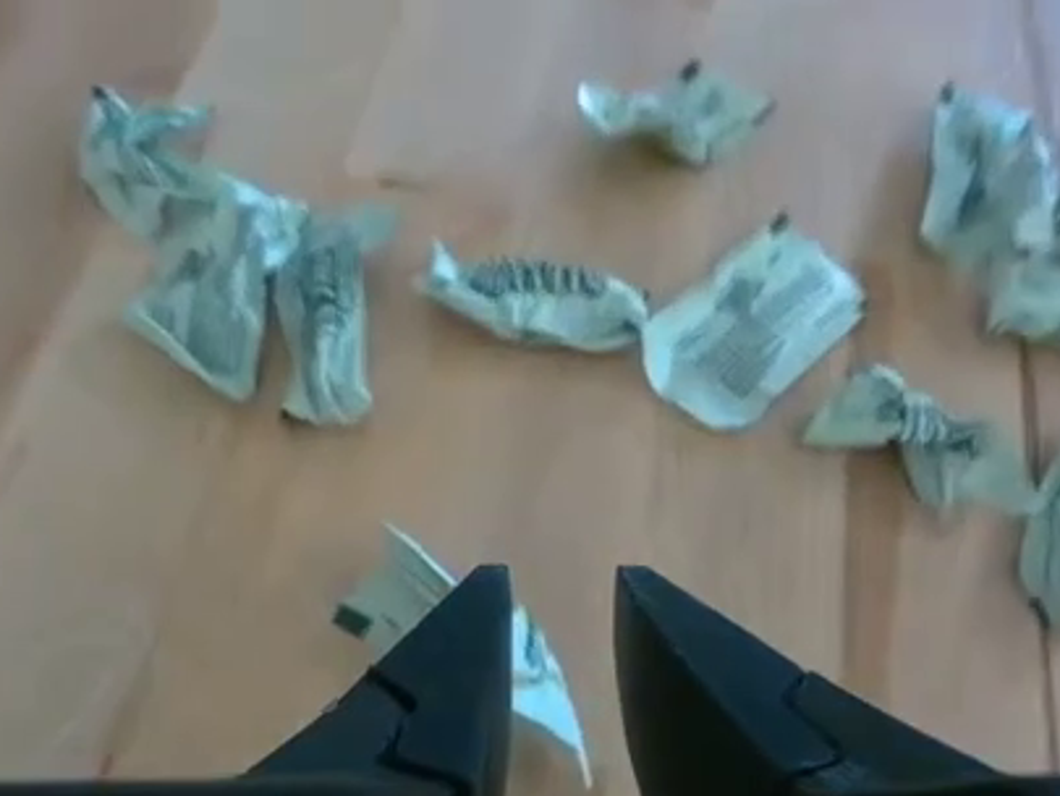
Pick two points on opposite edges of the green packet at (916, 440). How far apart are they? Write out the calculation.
Physical size ≈ 5.0 cm
Edges: (834, 398), (1032, 499)
Size in pixels = √((1032 − 834)² + (499 − 398)²) = 222 px
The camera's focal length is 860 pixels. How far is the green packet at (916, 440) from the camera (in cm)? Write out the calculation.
Distance = focal length × physical size / size in pixels = 860 × 5.0 / 222 = 19.4 cm
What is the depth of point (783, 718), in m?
0.069
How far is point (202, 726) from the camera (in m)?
0.154
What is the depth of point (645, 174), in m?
0.220
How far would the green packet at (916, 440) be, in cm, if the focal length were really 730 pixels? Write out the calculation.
Distance = focal length × physical size / size in pixels = 730 × 5.0 / 222 = 16.4 cm
